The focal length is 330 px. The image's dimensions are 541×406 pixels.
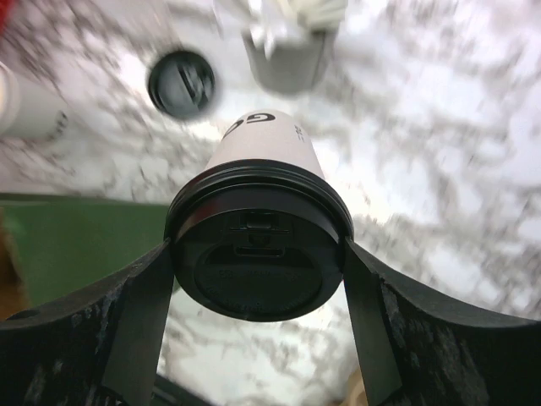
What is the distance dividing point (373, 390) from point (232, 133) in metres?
0.148

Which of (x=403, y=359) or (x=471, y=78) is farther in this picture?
(x=471, y=78)

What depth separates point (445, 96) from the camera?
43.5cm

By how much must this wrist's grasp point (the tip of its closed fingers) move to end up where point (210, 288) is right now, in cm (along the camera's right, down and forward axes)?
(-2.3, 1.9, 0.4)

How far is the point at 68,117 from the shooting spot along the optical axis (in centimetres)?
46.0

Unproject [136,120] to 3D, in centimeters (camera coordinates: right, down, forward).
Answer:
(-18.8, -11.6, 45.6)

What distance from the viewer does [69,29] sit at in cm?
45.3

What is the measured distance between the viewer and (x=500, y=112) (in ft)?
1.420

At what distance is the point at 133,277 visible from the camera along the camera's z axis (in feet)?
0.333

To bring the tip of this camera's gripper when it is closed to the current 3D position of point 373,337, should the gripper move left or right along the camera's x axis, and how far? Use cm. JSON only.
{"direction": "right", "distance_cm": 3.7}

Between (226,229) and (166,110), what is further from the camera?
(166,110)

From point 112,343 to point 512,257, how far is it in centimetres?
51.1

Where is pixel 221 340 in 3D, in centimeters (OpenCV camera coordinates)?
(-7.3, 19.2, 46.7)

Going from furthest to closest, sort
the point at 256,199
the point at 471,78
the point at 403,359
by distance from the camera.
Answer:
the point at 471,78
the point at 256,199
the point at 403,359

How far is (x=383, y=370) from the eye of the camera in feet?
0.303

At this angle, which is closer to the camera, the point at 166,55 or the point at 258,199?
the point at 258,199

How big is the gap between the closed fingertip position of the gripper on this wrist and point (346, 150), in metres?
0.327

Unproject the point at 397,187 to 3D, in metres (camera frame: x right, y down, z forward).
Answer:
(0.167, -0.023, 0.444)

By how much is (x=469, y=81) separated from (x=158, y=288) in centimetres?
47.4

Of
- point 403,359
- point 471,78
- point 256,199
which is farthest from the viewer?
point 471,78

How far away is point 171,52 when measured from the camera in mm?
437

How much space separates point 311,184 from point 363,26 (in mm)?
390

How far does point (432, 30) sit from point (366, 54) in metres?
0.091

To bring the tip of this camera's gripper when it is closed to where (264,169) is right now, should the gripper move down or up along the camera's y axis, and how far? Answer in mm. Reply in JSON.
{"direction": "up", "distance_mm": 34}

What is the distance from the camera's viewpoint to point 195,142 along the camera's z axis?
1.489 feet

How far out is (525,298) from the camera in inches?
17.47

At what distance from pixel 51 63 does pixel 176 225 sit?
46.1 centimetres
